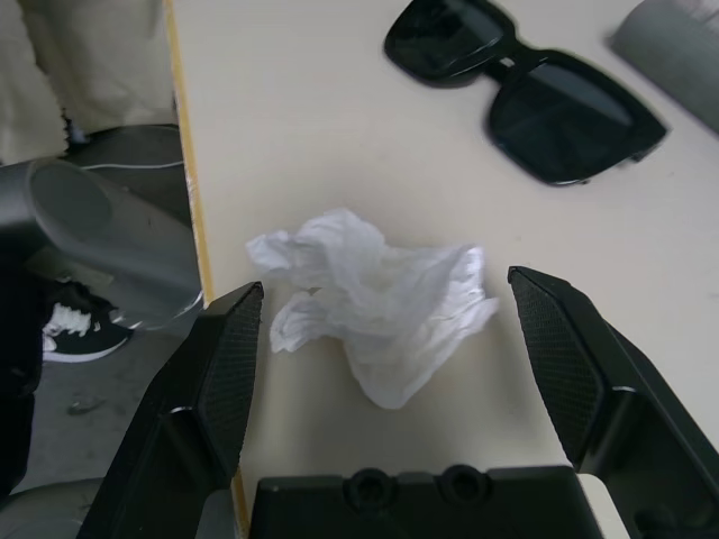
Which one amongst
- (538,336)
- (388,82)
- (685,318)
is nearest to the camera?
(538,336)

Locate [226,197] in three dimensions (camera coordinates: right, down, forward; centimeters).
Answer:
(-5.0, -2.8, 17.3)

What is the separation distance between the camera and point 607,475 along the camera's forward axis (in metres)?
0.085

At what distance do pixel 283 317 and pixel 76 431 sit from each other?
762 mm

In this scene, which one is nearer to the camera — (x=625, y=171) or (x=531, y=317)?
(x=531, y=317)

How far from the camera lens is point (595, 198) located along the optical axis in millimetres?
191

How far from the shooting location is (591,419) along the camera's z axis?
0.270 ft

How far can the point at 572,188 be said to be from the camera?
193 millimetres

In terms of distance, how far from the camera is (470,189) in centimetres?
18.7

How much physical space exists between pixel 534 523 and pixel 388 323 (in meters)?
0.084

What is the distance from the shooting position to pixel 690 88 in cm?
23.1

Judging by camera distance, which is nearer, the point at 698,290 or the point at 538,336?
the point at 538,336

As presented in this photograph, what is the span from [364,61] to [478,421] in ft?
0.603

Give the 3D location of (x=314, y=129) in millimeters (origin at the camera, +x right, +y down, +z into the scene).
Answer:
(-18, -62, 198)

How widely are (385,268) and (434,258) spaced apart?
1.6cm

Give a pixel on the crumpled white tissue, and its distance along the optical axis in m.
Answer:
(376, 297), 0.143 m

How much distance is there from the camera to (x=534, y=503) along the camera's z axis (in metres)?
0.062

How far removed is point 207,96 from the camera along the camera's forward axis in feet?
0.668
